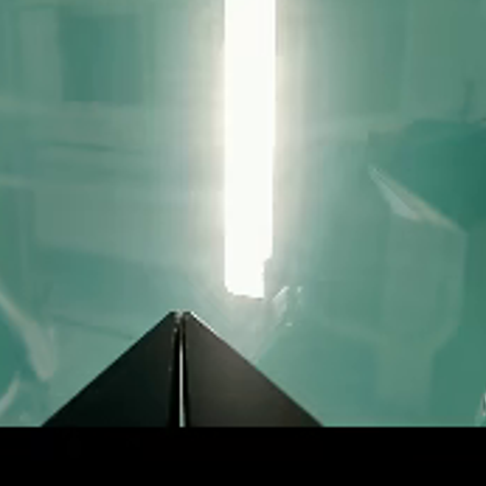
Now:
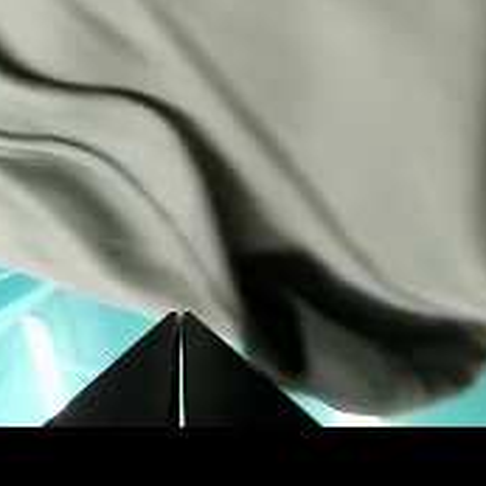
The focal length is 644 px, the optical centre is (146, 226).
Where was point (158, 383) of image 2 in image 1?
on the gripper
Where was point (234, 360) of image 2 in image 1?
on the gripper
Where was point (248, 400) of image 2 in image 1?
on the gripper
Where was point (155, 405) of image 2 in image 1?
on the gripper
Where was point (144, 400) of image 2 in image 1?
on the gripper
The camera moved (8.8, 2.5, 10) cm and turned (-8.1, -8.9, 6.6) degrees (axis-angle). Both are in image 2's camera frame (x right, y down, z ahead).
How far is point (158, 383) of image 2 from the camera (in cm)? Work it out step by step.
Same point in image 1: it moves with the camera, so can't triangulate
Estimated depth ≈ 12.1 cm
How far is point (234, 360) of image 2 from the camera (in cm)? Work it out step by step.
Same point in image 1: it moves with the camera, so can't triangulate
Estimated depth ≈ 13.0 cm
